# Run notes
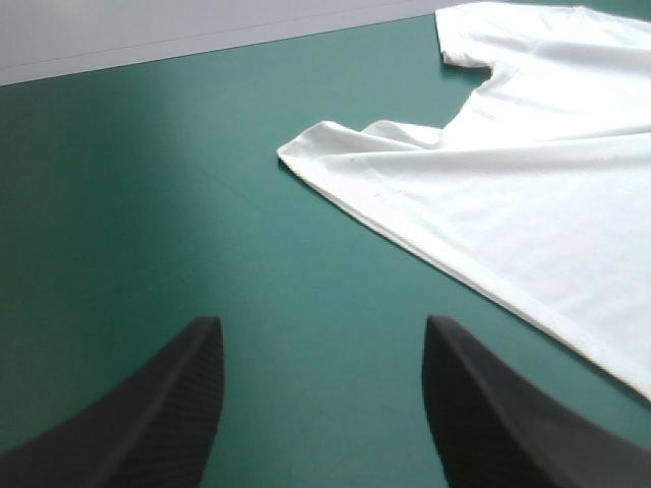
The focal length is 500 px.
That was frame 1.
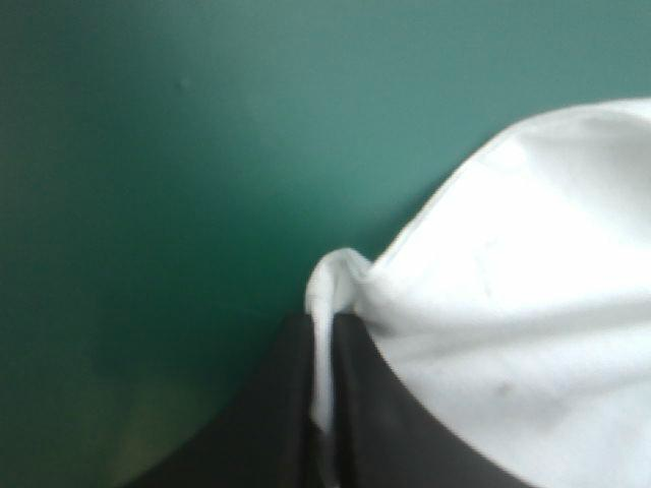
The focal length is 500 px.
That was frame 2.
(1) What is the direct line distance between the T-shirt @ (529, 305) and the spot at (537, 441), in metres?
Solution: 0.034 metres
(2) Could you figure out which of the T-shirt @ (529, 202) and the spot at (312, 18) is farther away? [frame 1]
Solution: the spot at (312, 18)
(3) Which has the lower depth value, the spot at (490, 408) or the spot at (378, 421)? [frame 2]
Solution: the spot at (378, 421)
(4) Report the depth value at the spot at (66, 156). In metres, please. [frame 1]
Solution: 0.516 metres
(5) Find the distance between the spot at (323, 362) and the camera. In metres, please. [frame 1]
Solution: 0.363 metres
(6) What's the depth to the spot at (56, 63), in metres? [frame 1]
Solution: 0.632 metres
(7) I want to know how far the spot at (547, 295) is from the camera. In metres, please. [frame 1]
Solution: 0.403 metres
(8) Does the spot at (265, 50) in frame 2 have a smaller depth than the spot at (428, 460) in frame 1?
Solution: yes
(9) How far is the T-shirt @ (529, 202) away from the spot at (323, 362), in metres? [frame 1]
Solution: 0.251 metres
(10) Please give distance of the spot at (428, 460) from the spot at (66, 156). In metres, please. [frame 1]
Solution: 0.439 metres
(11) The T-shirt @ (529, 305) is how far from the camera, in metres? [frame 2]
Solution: 0.118 metres
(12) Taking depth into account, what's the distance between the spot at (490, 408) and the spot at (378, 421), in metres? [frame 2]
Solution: 0.059 metres
